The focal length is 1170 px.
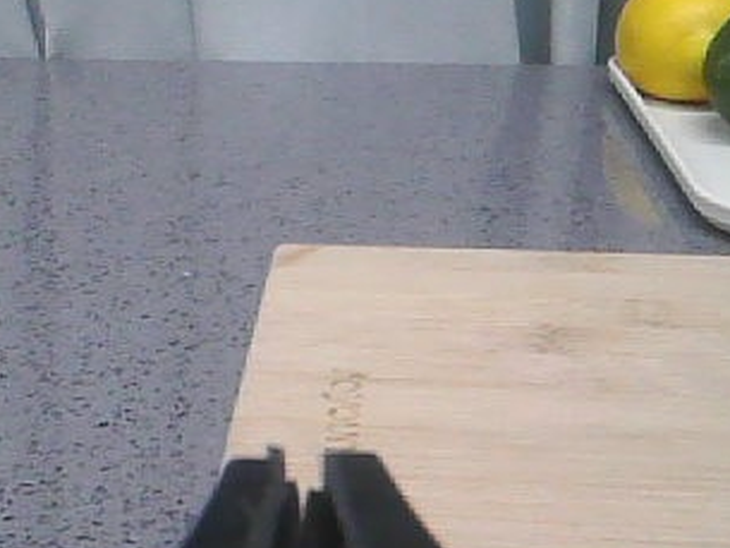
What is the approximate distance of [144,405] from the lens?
31.4 cm

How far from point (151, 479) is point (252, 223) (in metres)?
0.175

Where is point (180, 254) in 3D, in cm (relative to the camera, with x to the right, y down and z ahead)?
(-6.6, -0.7, 41.3)

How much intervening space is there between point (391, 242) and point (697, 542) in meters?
0.206

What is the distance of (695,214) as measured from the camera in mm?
460

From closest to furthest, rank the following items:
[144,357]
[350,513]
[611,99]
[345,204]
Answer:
1. [350,513]
2. [144,357]
3. [345,204]
4. [611,99]

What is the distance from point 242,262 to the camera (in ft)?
1.338

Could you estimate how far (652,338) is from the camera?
32.3cm

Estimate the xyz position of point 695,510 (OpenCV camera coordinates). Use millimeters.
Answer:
(69, 49, 251)

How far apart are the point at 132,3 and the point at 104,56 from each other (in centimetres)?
3.6

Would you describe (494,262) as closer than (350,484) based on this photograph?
No

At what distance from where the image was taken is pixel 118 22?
0.670 meters

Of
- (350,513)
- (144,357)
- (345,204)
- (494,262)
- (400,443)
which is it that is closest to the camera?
(350,513)

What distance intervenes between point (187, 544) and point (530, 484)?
16.7 centimetres

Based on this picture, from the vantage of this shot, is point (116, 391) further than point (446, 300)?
No

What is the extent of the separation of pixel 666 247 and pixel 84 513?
242mm

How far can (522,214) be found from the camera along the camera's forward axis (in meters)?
0.458

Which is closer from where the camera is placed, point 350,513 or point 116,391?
point 350,513

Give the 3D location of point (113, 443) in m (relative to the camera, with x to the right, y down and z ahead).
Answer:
(-0.064, 0.043, 0.296)

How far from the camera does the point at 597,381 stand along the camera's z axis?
0.300 meters

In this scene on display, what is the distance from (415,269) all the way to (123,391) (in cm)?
9.8

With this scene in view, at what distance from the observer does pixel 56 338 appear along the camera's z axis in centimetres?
35.0

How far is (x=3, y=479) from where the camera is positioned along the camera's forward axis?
0.280 metres
